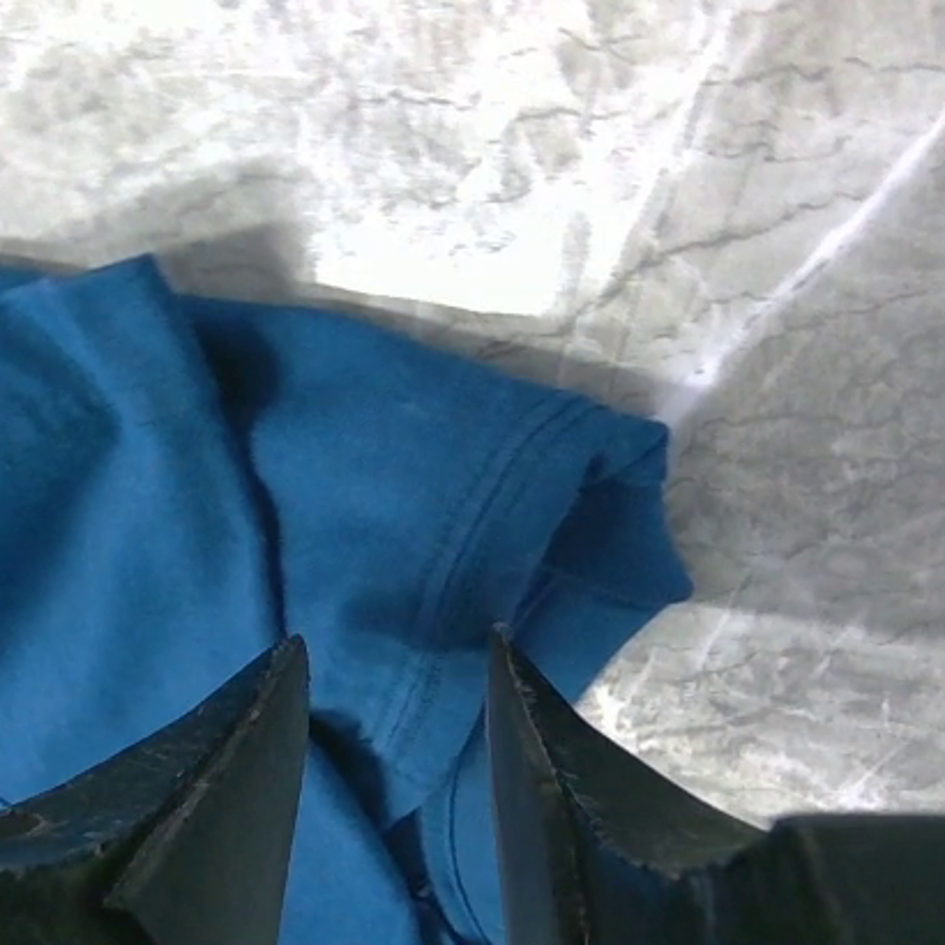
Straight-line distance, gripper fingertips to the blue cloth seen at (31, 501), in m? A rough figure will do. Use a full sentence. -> The gap between the jaw tips and the blue cloth seen at (31, 501) is about 0.08 m.
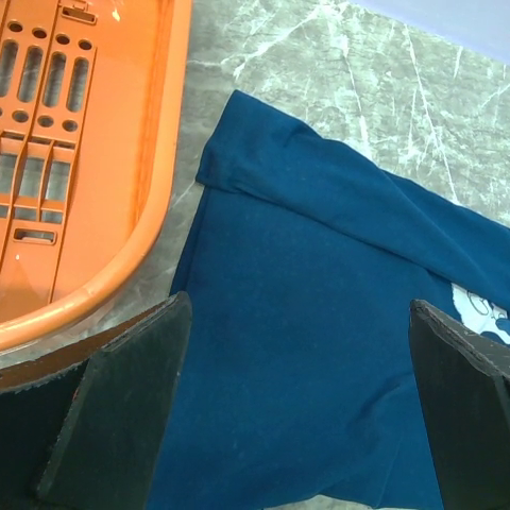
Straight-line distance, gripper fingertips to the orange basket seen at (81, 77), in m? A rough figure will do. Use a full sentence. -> The gap between the jaw tips and the orange basket seen at (81, 77) is about 0.31 m.
